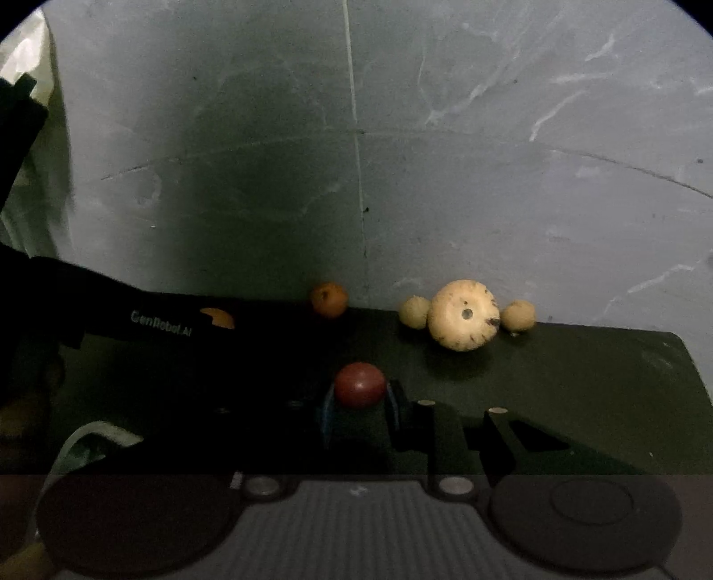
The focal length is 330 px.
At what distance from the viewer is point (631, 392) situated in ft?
0.607

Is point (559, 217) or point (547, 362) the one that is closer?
point (559, 217)

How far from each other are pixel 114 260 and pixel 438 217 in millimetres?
359

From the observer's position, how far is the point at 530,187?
18.7 centimetres

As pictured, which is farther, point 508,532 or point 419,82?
point 419,82

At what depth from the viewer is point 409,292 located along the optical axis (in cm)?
26.1

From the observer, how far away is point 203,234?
0.262 meters

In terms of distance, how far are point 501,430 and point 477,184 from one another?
0.543ft

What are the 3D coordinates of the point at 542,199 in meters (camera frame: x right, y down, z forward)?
(0.119, -0.071, 0.190)

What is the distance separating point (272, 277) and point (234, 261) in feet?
0.125

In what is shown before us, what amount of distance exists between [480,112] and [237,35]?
165 millimetres

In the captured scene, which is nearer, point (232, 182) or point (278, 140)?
point (278, 140)

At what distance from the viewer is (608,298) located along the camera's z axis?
0.724 ft

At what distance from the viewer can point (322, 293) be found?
0.255m

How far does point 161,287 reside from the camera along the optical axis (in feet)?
1.045

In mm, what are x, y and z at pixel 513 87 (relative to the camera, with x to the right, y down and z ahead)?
(88, -129, 149)

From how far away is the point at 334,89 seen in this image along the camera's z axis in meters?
0.172

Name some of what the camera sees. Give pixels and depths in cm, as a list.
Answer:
- dark green counter (602, 393): 19.0 cm
